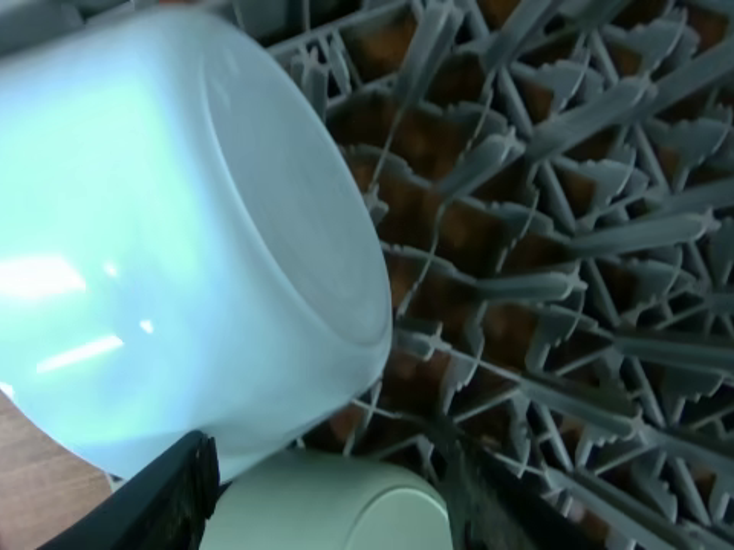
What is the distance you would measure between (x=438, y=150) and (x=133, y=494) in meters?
0.225

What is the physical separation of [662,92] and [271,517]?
0.809 ft

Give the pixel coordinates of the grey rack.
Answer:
[636, 229]

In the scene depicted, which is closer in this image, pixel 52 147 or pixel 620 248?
pixel 52 147

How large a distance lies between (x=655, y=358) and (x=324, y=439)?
0.157 metres

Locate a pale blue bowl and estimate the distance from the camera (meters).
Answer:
[132,229], 0.077 meters

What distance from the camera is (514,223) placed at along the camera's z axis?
25.3 centimetres

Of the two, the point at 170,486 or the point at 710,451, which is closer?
the point at 170,486

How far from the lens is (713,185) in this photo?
0.772 ft

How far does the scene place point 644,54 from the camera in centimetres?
25.9

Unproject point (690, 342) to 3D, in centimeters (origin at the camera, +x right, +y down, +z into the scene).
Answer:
(13.3, 2.8, 21.6)

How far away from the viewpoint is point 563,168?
25.6 centimetres

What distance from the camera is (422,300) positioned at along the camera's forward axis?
9.89 inches

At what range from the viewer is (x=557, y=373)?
25.5 centimetres

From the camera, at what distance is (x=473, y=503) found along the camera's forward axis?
0.079 metres

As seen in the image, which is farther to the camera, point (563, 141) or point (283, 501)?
point (563, 141)

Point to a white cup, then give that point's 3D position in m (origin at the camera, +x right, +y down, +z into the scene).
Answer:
(331,512), at (-0.011, 0.074, 0.154)

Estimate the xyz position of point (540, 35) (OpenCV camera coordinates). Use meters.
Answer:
(0.088, -0.122, 0.258)

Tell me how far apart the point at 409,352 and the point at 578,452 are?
99mm

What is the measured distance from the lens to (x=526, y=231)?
0.833ft
